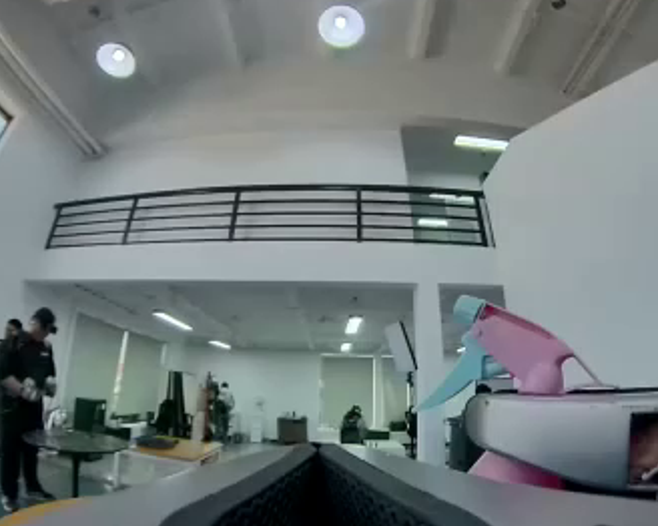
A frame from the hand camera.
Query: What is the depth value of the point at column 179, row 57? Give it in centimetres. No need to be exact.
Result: About 363 centimetres from the camera.
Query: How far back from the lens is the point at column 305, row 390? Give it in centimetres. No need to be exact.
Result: 626 centimetres or so.
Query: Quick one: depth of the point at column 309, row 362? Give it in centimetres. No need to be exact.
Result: It's roughly 651 centimetres from the lens.
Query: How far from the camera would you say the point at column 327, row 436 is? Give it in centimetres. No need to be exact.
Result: It's roughly 586 centimetres from the lens.
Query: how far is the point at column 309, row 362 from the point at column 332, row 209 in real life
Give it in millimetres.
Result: Close to 4314 millimetres.
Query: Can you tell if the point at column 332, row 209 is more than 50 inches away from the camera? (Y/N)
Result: Y.
